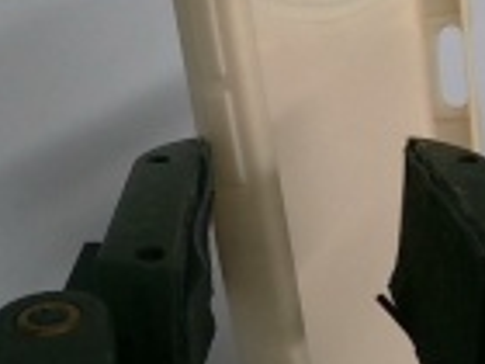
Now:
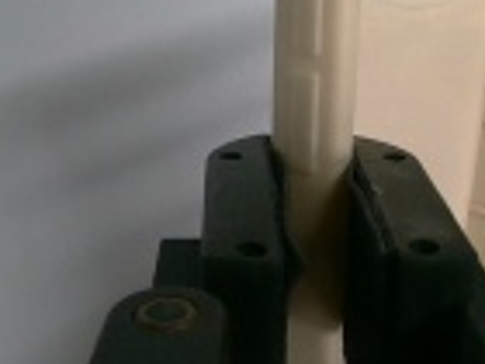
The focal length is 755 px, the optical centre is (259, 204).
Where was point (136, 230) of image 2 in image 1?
hidden
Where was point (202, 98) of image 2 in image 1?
hidden
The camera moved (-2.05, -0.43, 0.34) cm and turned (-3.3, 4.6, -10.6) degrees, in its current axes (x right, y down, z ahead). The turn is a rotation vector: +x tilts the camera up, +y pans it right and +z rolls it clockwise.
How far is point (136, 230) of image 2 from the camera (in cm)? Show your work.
Match in image 1: hidden, so can't triangulate
Depth by eye ≈ 19.7 cm
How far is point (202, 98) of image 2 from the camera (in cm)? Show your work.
Match in image 1: hidden, so can't triangulate
Depth by eye ≈ 21.1 cm
